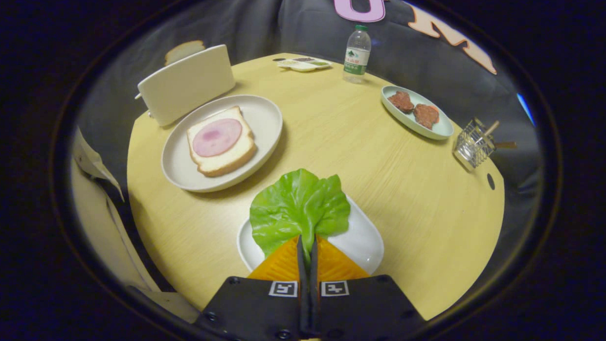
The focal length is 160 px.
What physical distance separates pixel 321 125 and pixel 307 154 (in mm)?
78

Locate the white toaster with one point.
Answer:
[186,85]

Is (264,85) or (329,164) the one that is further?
(264,85)

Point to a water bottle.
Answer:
(357,53)

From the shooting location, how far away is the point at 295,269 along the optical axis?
0.281ft

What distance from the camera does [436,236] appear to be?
160mm

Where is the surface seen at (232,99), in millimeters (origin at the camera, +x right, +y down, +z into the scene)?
(-142, -164, 268)

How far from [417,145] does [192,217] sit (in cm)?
40.9

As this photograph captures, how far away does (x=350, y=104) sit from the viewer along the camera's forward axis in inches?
12.55

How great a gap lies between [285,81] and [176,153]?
0.337 meters

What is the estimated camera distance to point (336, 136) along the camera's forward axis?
0.260 m

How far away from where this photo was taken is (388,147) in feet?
0.826

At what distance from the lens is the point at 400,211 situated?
18.7 centimetres

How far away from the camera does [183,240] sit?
0.151 meters

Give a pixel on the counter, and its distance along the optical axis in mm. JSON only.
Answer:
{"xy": [335, 136], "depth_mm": 260}

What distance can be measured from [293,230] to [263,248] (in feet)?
0.126

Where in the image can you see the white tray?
[367, 241]

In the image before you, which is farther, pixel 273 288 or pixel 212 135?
pixel 212 135

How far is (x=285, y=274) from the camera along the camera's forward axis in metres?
0.079

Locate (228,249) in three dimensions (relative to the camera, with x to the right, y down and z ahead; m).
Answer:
(-0.090, 0.105, 0.153)

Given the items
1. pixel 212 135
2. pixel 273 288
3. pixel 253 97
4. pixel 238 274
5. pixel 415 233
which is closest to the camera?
pixel 273 288

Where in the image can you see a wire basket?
[475, 144]

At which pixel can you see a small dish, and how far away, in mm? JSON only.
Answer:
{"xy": [303, 64], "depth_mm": 427}
